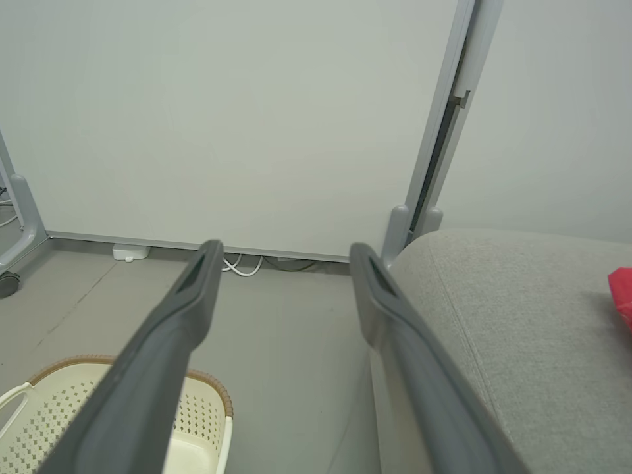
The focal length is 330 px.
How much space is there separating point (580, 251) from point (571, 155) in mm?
391

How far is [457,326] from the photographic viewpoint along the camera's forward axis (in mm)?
338

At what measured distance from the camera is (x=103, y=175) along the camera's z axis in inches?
28.65

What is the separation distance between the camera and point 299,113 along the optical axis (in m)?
0.663

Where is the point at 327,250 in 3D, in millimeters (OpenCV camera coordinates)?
(27, 36, 851)

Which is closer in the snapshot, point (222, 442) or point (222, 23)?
point (222, 442)

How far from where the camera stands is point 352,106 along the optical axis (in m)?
0.657

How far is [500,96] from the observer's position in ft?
2.125

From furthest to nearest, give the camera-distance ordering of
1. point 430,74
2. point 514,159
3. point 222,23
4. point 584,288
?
point 514,159, point 430,74, point 222,23, point 584,288

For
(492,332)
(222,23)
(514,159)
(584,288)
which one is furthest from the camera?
(514,159)

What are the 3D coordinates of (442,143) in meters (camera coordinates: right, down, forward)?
(0.272, -0.202, 0.714)

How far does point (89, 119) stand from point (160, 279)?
41.7 cm

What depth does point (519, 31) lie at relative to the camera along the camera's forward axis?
1.923 ft

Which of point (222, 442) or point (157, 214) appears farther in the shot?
point (157, 214)

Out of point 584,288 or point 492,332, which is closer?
point 492,332

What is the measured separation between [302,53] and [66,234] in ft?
2.544

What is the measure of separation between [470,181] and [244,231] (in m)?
0.549

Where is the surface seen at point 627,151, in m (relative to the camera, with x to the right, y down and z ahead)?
(0.657, -0.180, 0.696)

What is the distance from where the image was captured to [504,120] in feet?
2.207

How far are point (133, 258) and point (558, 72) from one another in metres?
1.077

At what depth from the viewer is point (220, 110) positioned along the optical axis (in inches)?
25.84

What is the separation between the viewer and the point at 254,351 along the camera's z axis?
0.675 meters

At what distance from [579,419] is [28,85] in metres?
1.004
